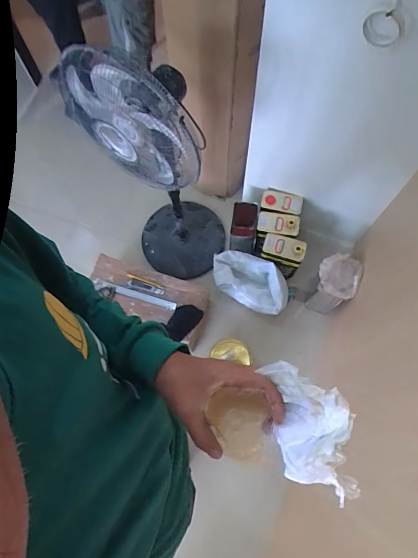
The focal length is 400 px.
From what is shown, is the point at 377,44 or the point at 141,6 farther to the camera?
the point at 141,6

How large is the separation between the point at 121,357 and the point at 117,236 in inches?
66.08

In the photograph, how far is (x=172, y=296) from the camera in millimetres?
1590

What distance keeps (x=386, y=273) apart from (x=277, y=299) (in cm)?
42.1

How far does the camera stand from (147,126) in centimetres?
99.2

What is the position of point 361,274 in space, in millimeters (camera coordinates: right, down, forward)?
(588, -19, 1523)

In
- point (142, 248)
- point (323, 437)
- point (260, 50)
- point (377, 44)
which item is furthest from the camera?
point (142, 248)

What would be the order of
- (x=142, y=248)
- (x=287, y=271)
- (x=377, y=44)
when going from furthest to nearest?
1. (x=142, y=248)
2. (x=287, y=271)
3. (x=377, y=44)

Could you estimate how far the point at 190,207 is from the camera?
1992 millimetres

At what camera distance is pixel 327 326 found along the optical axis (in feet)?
5.546

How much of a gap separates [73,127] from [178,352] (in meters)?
1.810

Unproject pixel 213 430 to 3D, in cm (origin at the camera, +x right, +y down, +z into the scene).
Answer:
(0.5, 15.3, 40.2)

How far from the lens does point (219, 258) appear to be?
1.723 meters

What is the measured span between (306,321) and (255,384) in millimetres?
1402

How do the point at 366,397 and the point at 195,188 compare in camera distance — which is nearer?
the point at 366,397

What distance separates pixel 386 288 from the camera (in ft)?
4.841

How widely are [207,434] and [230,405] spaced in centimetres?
5.5

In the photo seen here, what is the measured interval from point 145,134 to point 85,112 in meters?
0.206

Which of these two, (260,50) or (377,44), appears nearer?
(377,44)

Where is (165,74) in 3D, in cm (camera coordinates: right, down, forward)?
(-12.3, -57.8, 111.8)

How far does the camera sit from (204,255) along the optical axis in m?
1.891

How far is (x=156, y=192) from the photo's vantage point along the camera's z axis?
74.41 inches

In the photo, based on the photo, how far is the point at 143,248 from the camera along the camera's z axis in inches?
79.19
